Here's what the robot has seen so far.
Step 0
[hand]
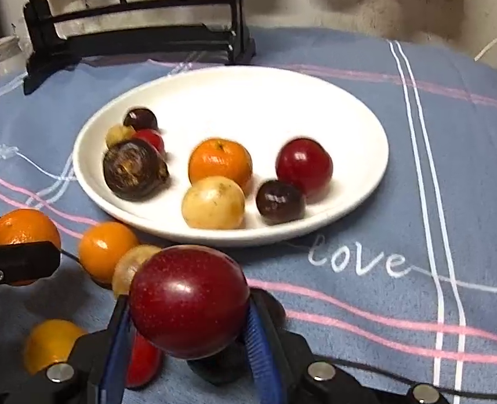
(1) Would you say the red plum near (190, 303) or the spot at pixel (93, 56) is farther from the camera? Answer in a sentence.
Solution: I think the spot at pixel (93, 56).
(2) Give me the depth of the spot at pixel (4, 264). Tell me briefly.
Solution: 12.4 centimeters or so.
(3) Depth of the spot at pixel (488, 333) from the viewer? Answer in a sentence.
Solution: I'd say 15.8 centimeters.
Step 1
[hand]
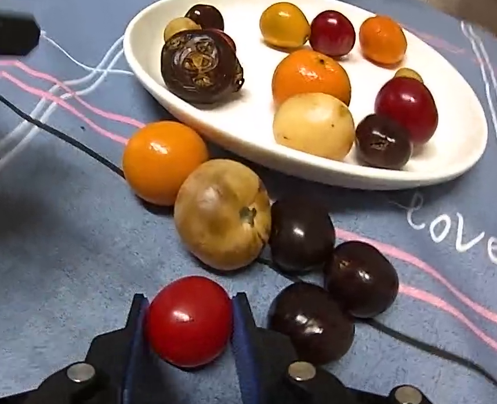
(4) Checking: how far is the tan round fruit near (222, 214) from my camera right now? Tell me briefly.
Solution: Approximately 12.2 centimeters.
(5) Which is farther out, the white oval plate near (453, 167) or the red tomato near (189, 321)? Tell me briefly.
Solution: Probably the white oval plate.
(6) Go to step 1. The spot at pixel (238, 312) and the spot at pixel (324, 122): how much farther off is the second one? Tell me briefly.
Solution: Around 4.0 centimeters deeper.
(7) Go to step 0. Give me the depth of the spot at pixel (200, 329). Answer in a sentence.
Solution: It's roughly 10.3 centimeters from the lens.
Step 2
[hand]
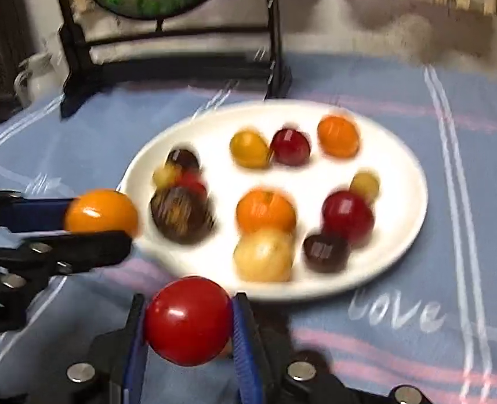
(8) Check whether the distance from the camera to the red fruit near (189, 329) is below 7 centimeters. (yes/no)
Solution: No.
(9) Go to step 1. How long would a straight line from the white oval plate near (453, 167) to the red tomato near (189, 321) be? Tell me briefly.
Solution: ~14.1 centimeters
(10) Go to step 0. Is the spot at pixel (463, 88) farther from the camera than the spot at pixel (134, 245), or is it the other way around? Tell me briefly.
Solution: The spot at pixel (463, 88).
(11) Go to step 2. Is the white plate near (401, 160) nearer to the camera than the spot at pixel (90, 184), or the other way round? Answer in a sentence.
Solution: The nearer one is the white plate near (401, 160).
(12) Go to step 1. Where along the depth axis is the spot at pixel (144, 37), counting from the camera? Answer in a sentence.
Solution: The spot at pixel (144, 37) sits about 21.7 centimeters away.
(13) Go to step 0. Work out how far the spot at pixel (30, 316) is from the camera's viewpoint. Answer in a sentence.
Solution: The depth is 18.2 centimeters.
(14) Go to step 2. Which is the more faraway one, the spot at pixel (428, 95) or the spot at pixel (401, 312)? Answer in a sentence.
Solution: The spot at pixel (428, 95) is more distant.
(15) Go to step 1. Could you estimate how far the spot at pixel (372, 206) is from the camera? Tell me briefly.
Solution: Depth: 16.9 centimeters.
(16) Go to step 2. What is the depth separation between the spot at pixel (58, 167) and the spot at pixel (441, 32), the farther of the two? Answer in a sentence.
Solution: The spot at pixel (441, 32) is farther by 46.7 centimeters.
